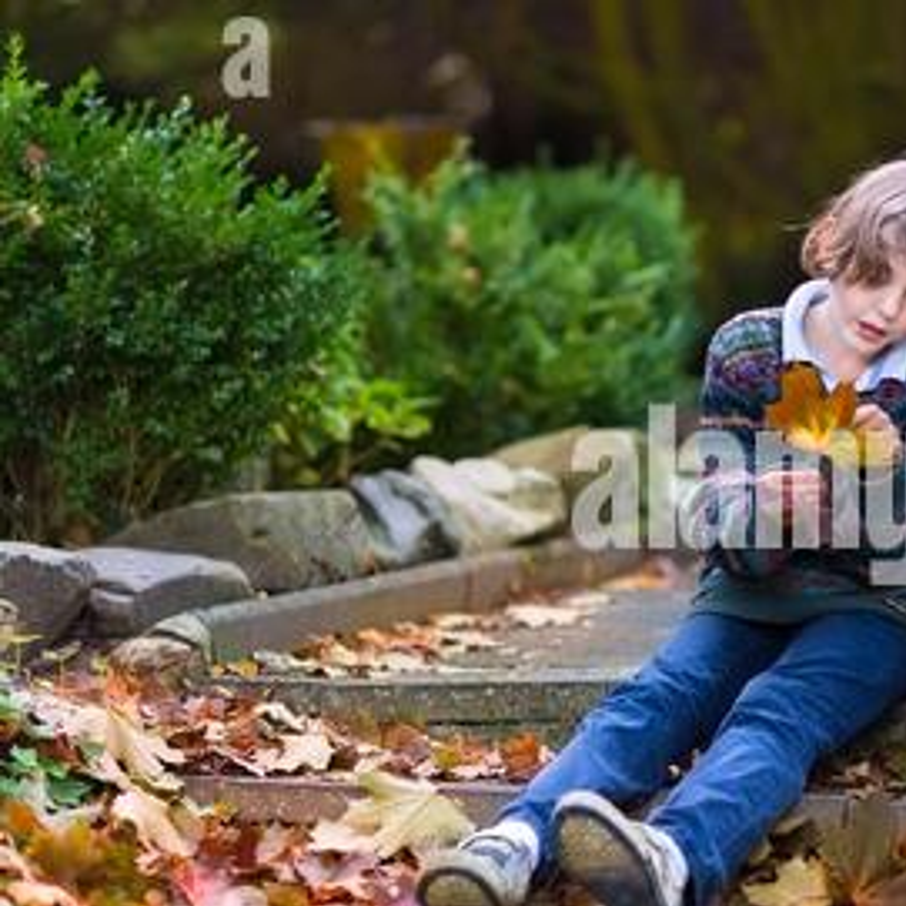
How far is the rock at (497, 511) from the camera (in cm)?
1399.5
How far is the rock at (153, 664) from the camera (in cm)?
1017.2
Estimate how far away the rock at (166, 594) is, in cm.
1070.1
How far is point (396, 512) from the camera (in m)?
13.11
